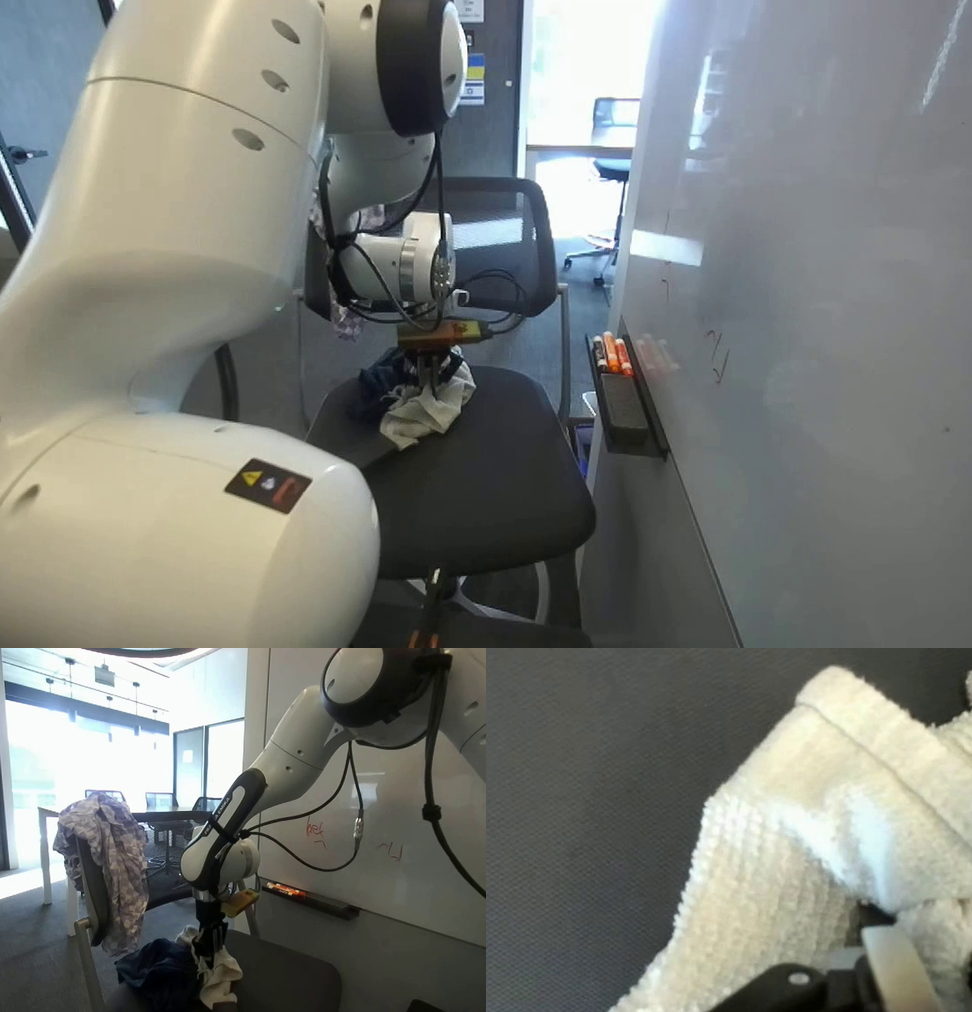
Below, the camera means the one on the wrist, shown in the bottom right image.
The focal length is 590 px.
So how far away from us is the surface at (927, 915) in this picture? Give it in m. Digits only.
0.126

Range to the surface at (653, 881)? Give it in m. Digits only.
0.200

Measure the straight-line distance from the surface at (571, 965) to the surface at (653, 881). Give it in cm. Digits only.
4.2

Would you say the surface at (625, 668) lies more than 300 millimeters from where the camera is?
no

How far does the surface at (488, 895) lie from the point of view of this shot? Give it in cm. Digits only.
20.6

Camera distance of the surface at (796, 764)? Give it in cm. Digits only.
14.5

